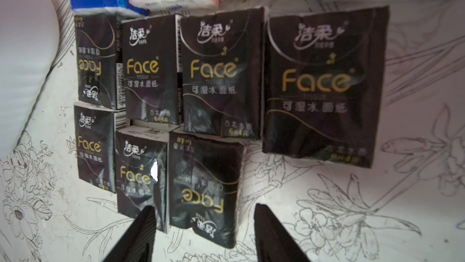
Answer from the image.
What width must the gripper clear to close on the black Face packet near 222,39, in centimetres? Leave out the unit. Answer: 4.3
